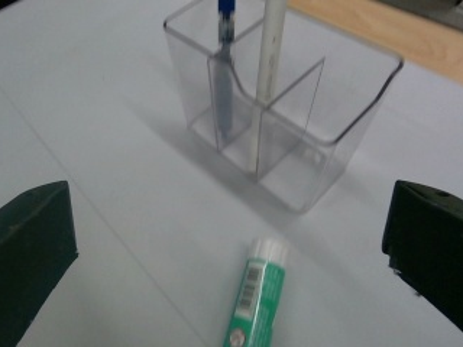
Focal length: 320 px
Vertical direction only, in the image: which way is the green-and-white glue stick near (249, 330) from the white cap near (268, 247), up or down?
Down
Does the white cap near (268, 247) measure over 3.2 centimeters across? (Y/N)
N
